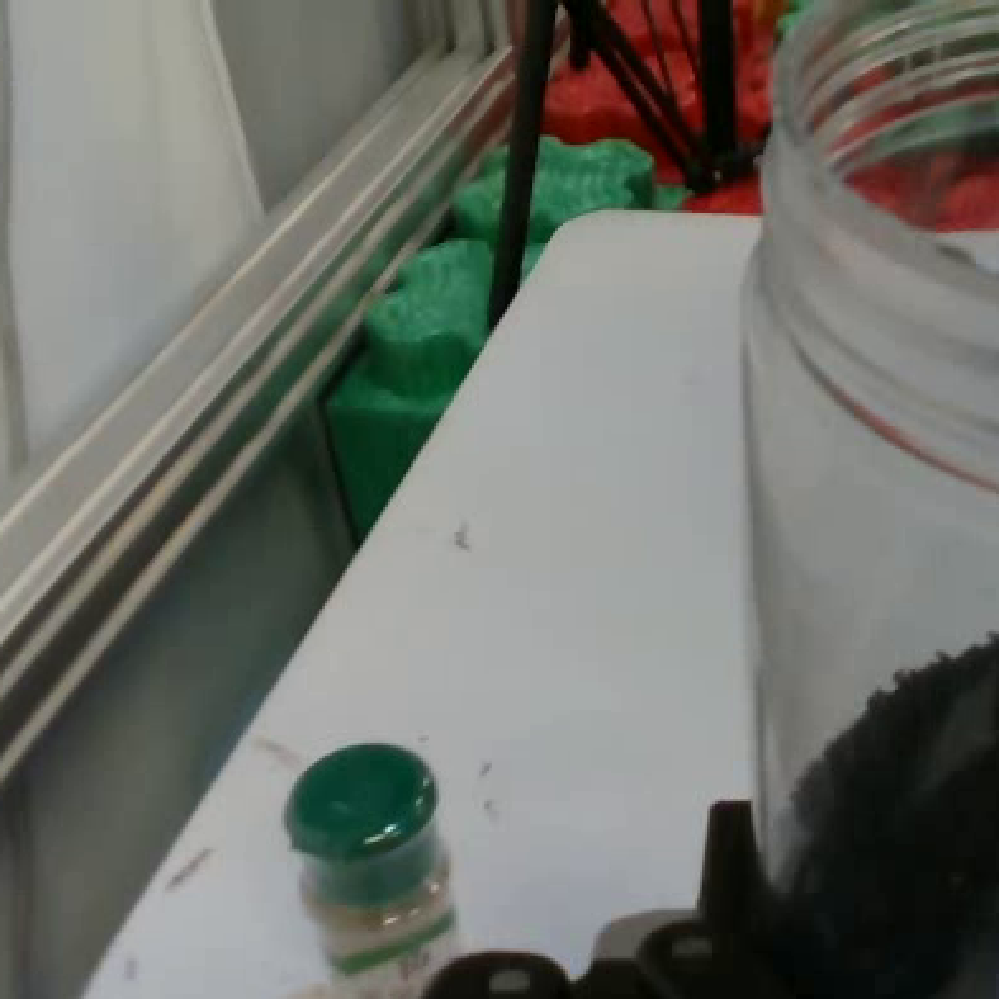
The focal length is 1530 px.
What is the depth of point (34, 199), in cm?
71.4
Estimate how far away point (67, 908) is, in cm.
77.0
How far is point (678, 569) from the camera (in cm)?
60.3
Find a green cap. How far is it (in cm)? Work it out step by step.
Pixel: (363, 805)
Edge pixels: (357, 903), (365, 746)
Apparent size = √((365 - 357)² + (903 - 746)²) = 157 px
True size ≈ 3.9 cm
Distance = focal length × true size / apparent size = 1530 × 3.9 / 157 = 38.0 cm
